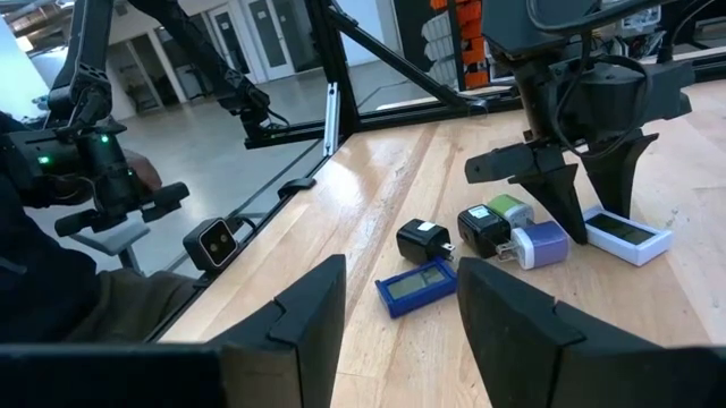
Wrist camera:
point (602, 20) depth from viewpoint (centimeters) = 21.4
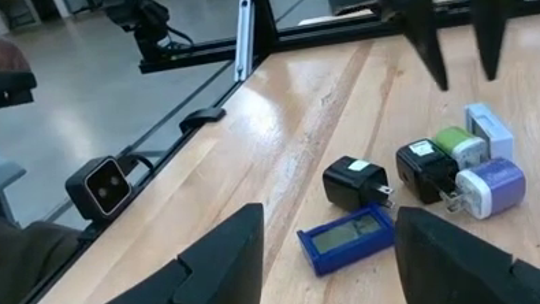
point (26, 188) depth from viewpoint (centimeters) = 244.0
